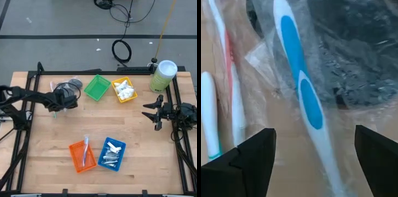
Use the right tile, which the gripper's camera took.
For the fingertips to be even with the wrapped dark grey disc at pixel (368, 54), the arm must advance 1.3 inches.
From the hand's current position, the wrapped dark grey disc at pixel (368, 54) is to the right.
